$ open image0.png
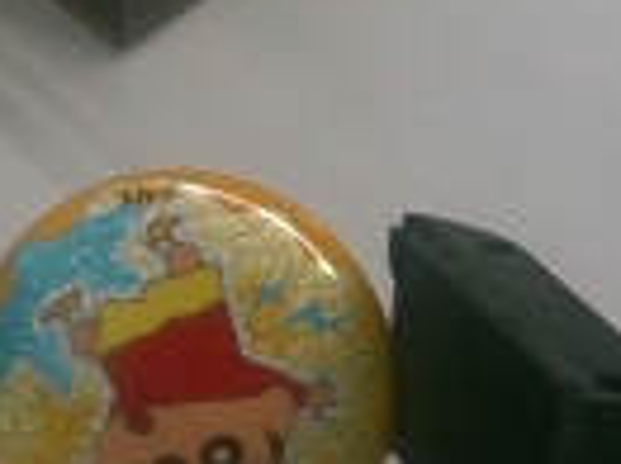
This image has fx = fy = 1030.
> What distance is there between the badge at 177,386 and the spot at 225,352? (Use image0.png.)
0.5 cm
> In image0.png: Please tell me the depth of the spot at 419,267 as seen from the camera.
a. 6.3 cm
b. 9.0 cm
b
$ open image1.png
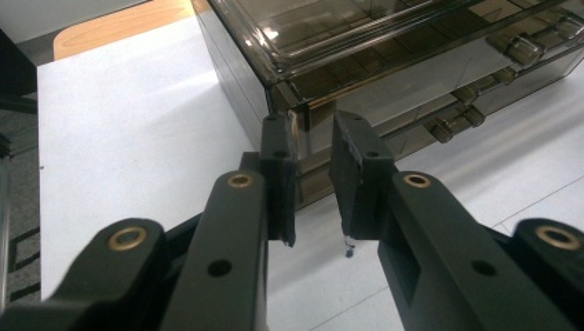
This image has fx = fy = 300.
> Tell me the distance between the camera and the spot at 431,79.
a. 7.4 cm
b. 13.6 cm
b
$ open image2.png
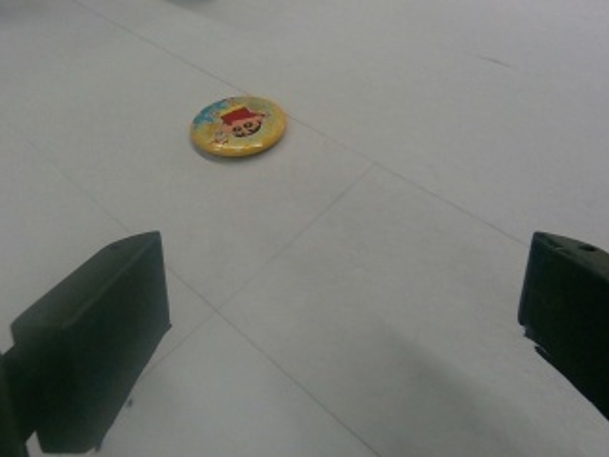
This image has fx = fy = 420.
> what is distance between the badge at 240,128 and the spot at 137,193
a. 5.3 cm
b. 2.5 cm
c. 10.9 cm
a
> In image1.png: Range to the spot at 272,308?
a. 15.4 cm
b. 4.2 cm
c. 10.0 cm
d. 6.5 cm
a
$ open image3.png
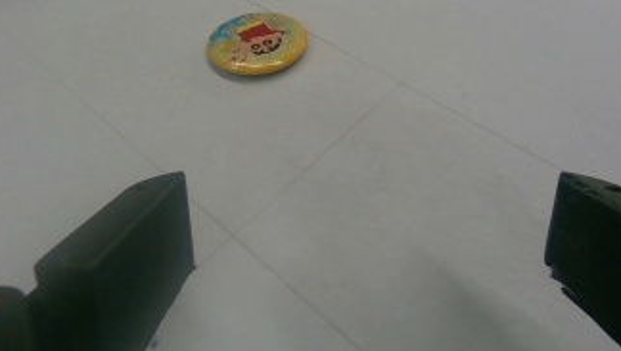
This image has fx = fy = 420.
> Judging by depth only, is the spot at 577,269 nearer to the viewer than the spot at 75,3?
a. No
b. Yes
b
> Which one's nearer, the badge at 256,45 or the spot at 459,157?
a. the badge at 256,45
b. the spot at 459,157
b
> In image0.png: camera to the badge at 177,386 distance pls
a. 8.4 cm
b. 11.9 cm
a
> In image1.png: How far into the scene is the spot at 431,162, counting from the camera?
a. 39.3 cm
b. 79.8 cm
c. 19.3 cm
c
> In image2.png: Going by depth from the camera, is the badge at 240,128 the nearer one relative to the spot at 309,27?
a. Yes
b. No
a
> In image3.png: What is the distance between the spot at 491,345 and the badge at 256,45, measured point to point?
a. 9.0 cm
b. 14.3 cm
b
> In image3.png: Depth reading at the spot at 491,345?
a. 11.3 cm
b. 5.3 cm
a
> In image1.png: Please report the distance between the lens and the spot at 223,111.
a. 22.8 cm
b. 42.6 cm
a
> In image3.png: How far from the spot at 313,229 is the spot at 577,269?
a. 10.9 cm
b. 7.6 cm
b
